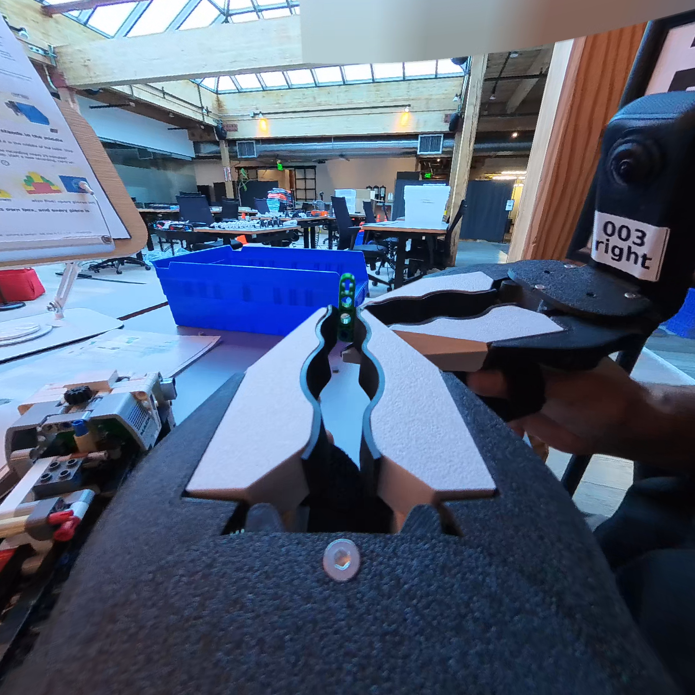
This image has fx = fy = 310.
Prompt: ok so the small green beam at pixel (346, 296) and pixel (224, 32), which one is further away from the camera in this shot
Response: pixel (224, 32)

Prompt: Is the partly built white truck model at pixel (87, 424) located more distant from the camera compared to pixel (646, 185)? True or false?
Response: true

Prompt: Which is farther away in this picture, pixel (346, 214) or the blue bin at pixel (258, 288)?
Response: pixel (346, 214)

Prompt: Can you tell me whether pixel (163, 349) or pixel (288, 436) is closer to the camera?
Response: pixel (288, 436)

